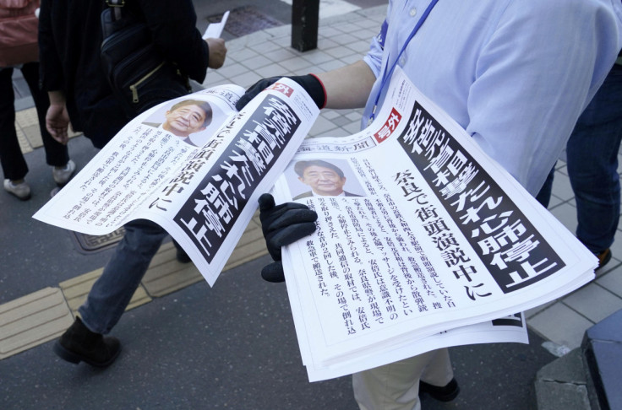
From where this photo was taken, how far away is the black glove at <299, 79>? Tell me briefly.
Its depth is about 1.27 m.
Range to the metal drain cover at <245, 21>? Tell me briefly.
Maybe 3.89 m.
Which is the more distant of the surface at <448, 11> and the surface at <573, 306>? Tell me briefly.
The surface at <573, 306> is further away.
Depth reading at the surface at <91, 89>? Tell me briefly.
The surface at <91, 89> sits about 1.63 m away.
